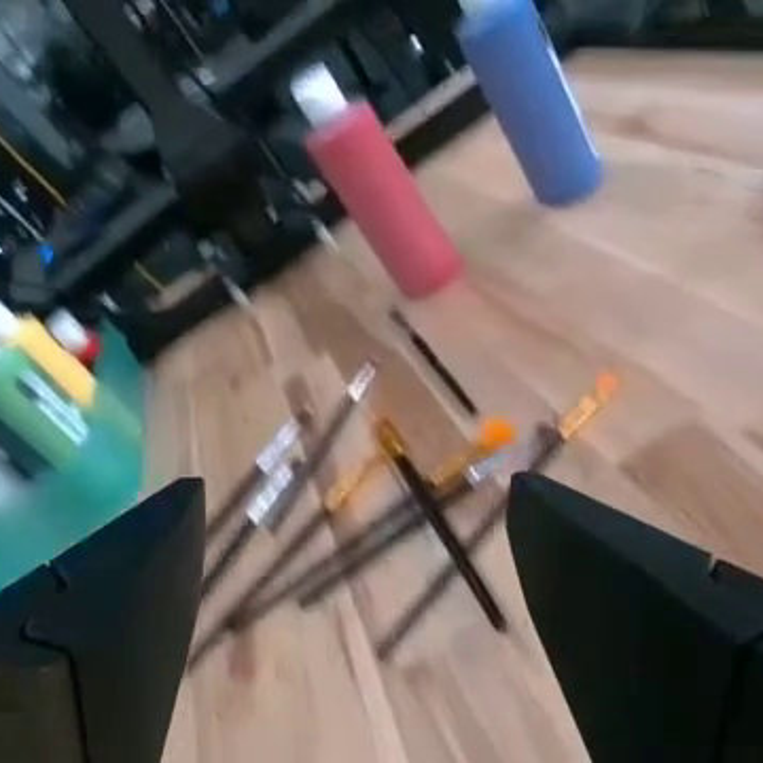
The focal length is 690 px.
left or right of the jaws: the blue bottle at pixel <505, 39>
right
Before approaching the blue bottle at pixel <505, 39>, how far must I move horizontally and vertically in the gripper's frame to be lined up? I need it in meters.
right by 0.111 meters, then up by 0.105 meters
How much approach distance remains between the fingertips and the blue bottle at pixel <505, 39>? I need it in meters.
roughly 0.368 meters
